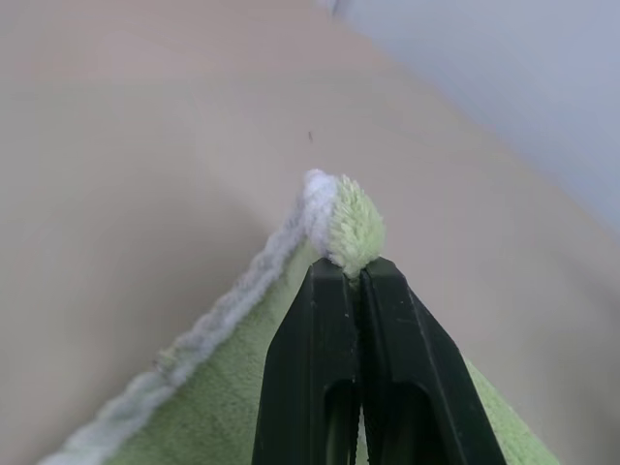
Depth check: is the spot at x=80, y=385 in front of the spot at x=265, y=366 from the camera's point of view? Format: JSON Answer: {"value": false}
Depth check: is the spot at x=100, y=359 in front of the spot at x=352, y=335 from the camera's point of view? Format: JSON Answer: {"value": false}
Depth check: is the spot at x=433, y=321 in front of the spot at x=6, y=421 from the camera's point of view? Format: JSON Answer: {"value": true}
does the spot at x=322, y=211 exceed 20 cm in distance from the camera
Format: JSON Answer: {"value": false}
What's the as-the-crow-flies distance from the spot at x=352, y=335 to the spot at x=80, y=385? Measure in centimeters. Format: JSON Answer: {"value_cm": 12.4}
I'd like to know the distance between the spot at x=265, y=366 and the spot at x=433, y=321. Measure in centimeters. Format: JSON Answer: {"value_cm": 3.2}
